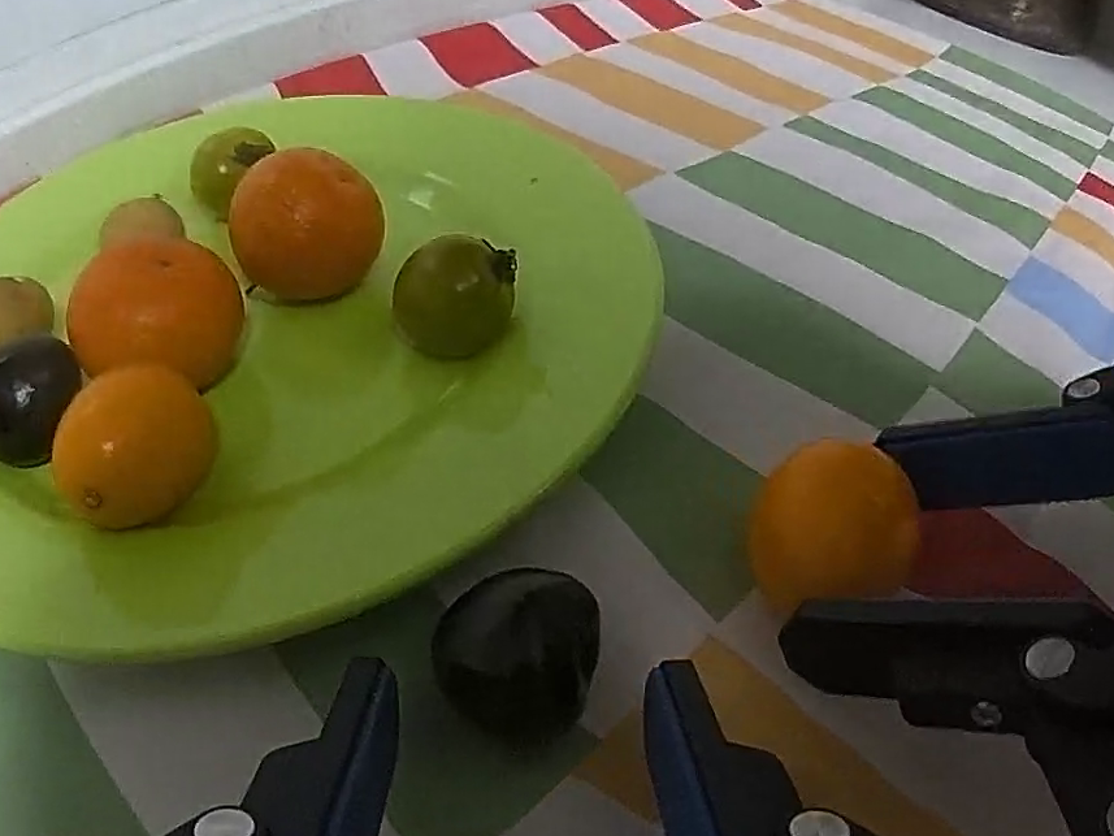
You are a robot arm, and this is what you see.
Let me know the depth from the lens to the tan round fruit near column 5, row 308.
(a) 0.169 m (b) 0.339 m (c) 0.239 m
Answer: a
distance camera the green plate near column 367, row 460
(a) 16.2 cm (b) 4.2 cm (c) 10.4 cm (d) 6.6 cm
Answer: a
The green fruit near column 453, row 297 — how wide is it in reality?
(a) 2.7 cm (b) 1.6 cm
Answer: a
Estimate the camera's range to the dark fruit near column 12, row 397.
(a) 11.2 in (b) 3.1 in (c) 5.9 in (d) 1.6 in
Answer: c
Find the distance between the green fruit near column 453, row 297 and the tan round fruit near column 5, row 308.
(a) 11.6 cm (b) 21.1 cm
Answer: a
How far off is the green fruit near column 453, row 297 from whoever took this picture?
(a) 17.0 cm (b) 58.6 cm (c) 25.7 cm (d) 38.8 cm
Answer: a
